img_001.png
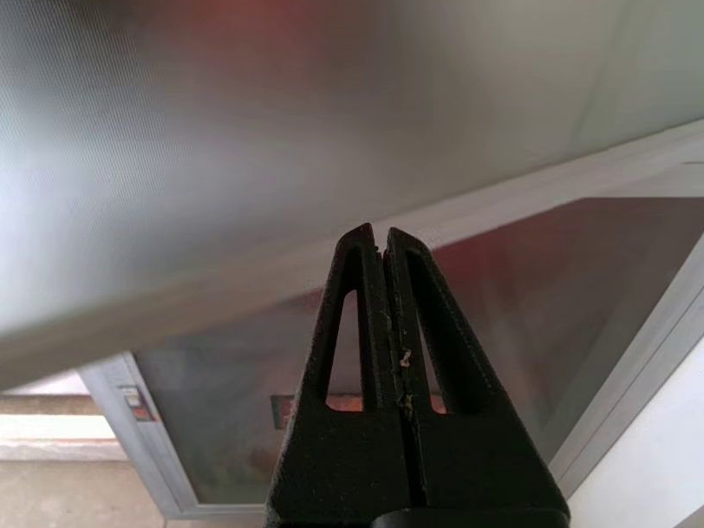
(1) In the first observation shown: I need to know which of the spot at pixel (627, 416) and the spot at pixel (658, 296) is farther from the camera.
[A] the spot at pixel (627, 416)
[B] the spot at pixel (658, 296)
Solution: A
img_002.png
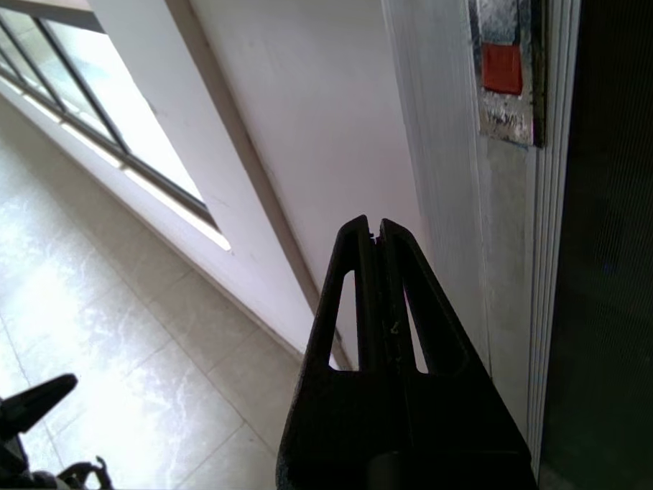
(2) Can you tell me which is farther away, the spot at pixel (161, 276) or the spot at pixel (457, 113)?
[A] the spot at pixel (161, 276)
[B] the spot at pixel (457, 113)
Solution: A
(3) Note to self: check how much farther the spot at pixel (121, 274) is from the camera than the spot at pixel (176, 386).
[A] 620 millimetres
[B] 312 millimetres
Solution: A
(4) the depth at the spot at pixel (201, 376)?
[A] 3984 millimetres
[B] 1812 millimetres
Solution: B
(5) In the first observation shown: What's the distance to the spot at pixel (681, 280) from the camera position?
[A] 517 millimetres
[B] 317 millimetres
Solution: A
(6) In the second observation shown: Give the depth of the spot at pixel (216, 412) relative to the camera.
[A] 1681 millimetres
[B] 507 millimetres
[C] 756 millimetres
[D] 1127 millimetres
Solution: A
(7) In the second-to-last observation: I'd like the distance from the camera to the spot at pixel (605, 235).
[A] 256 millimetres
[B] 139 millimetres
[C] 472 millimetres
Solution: C
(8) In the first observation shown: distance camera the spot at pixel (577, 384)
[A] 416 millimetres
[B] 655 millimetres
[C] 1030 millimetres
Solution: B
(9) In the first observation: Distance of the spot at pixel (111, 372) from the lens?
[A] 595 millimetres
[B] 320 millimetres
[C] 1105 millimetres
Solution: A
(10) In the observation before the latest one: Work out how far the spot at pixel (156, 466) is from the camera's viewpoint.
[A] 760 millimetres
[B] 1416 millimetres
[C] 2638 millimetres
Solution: A
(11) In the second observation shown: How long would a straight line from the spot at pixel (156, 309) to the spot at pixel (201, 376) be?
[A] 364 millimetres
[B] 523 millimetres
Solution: B
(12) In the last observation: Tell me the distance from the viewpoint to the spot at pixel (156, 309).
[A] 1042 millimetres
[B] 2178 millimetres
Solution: B
